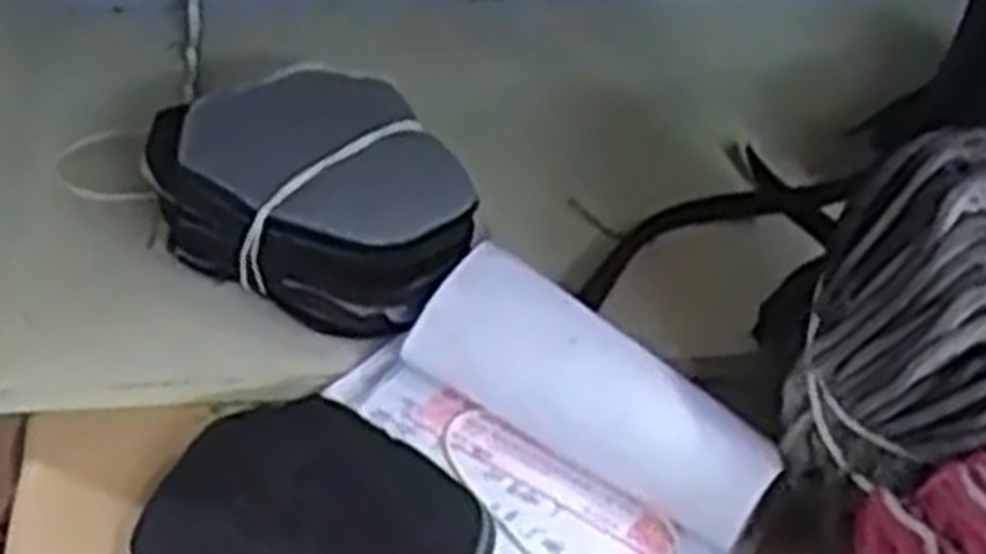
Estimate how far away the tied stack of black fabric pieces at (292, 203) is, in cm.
52.9
